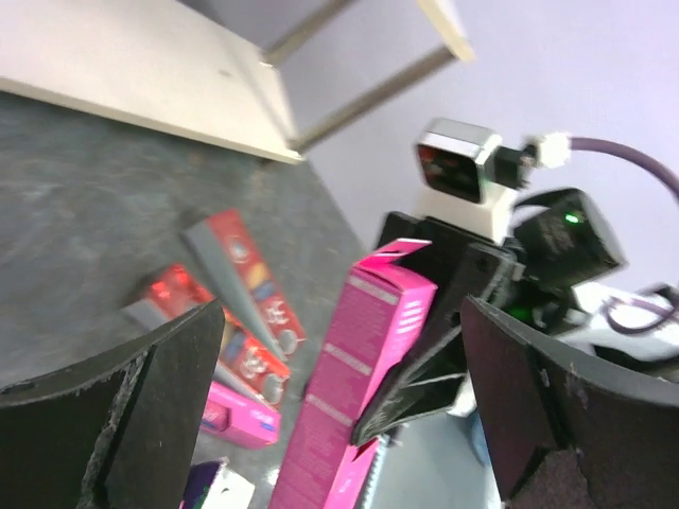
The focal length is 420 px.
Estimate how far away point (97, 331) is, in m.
0.38
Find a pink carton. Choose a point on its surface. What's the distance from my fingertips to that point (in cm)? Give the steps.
Where the fingertips would meet: at (341, 308), depth ≈ 14.9 cm
Pink carton: at (239, 419), depth ≈ 42.3 cm
Forward = object depth − fingertip depth = 42.3 − 14.9 = 27.4 cm
Right of the fingertips ≈ -10.7 cm
Down from the fingertips ≈ 14.9 cm
Distance = √(forward² + right² + down²) = √(27.4² + (-10.7)² + 14.9²) = 33.0 cm
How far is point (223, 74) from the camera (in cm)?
55.9
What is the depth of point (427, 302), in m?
0.21
